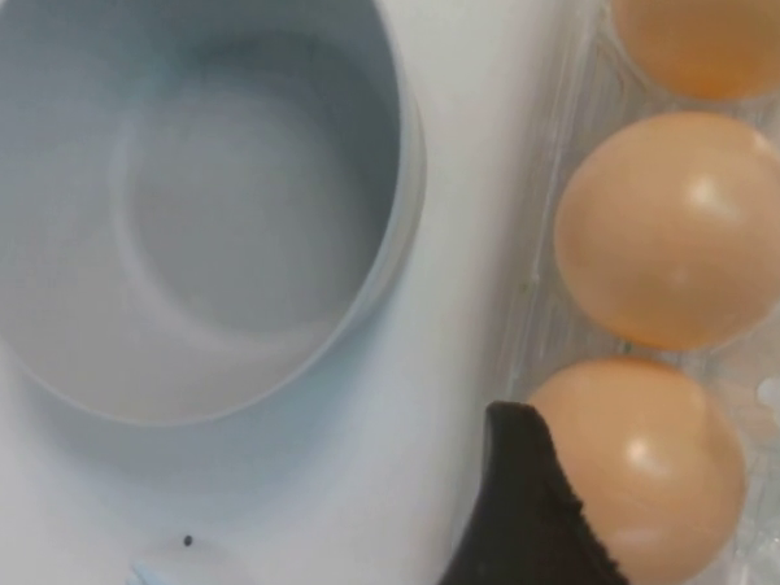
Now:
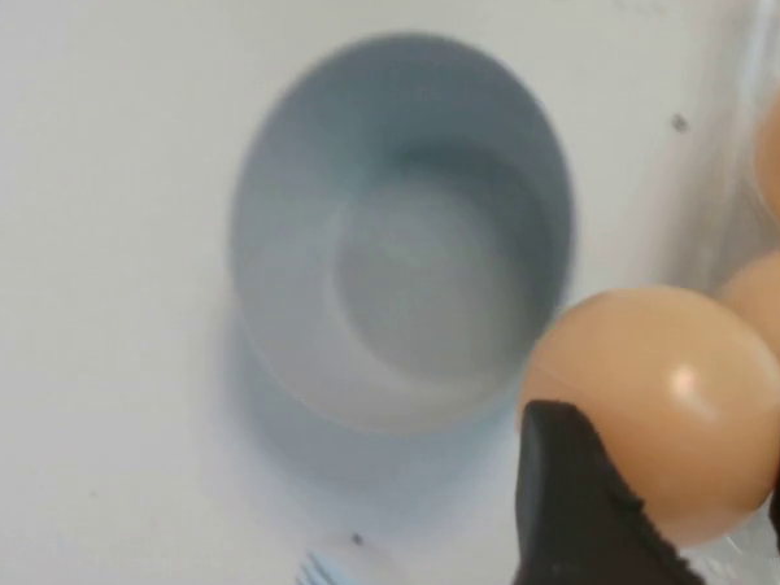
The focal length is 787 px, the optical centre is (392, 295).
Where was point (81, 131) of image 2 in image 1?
out of view
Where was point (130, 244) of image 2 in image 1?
out of view
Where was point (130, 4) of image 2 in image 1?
out of view
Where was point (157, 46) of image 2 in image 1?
out of view
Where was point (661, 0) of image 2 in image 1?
out of view
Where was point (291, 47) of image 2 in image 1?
out of view
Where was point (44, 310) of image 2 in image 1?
out of view
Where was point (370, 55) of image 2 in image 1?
out of view
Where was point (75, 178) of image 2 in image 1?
out of view
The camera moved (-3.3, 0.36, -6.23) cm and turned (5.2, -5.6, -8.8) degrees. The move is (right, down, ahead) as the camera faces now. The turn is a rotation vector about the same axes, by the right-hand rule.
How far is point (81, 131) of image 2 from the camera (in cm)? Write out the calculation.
Same point in image 1: out of view, so can't triangulate
Estimated depth ≈ 42.3 cm
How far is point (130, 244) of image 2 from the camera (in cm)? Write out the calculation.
Same point in image 1: out of view, so can't triangulate
Estimated depth ≈ 39.4 cm
